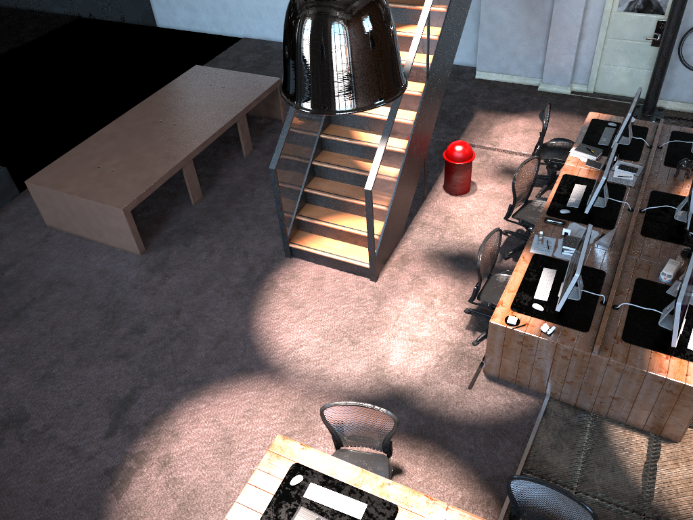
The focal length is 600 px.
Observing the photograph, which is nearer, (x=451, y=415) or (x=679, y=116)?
(x=451, y=415)

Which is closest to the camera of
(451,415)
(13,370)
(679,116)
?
(451,415)

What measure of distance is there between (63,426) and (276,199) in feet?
10.3

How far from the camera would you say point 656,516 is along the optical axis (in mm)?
4689

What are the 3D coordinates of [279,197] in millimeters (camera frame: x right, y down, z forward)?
(-749, -696, 6676)

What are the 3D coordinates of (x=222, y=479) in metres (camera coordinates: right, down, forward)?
(-1.07, 1.89, 5.18)

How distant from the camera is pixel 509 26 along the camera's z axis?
975 cm

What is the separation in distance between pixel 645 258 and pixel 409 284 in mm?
2413

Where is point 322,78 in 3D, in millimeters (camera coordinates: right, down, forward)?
(-76, -570, 1889)

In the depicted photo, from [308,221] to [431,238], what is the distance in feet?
5.02

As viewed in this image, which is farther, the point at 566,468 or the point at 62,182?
the point at 62,182

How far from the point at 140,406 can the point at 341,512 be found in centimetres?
260

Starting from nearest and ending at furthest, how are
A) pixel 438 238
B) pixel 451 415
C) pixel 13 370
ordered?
pixel 451 415, pixel 13 370, pixel 438 238

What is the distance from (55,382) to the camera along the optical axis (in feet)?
20.0

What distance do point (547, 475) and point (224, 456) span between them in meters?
2.77

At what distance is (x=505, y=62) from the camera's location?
10.2 meters

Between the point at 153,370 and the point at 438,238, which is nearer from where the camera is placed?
the point at 153,370

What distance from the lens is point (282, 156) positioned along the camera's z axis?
657cm

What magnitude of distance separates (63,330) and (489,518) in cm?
484

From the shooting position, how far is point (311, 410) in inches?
221

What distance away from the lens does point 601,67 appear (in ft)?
31.2

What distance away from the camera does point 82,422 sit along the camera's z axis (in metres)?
5.72

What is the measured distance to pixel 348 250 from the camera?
699 cm
